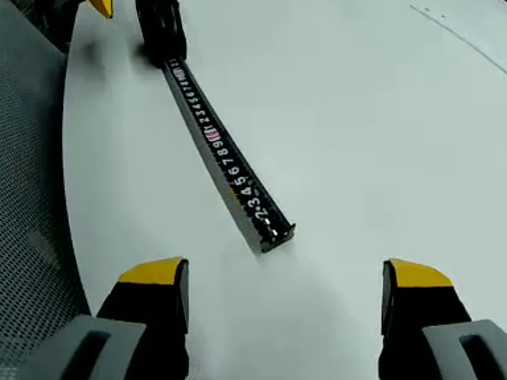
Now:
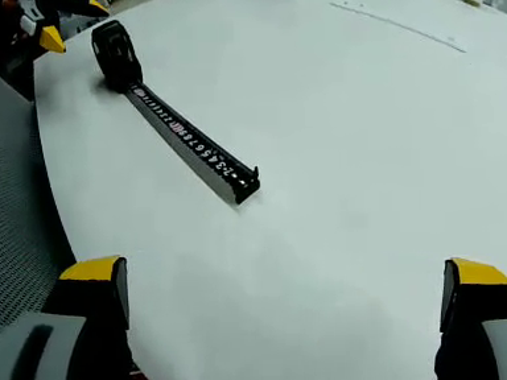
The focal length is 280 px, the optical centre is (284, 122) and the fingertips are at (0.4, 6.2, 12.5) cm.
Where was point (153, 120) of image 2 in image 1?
[188, 114]
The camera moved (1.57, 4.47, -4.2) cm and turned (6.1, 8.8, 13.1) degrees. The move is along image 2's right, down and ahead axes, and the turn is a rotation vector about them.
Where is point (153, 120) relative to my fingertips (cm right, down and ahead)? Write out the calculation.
Same point in image 1: (188, 114)
Lens distortion: noticeable, but triangulation still works here
Without the rotation = (188, 114) rotated by (-6.1, -8.8, -13.1) degrees = (141, 173)
Parallax in y = 173 − 120 = 53 px
Pixels from centre = 173 − 122 = 51 px
Depth = (focal length × move down − pixels from centre × move ahead) / parallax = (280 × 4.47 − 51 × (-4.2)) / 53 = (1251.6 − (-214.2)) / 53 = 1465.8 / 53 = 27.7 cm
Right of the camera ≈ -14.0 cm
Down from the camera ≈ -0.2 cm
From the fingertips = (right, down, depth) − fingertips = (-14.0, -0.2, 27.7) − (0.4, 6.2, 12.5) = (-14.4, -6.4, 15.2) cm
Between the fingers? no
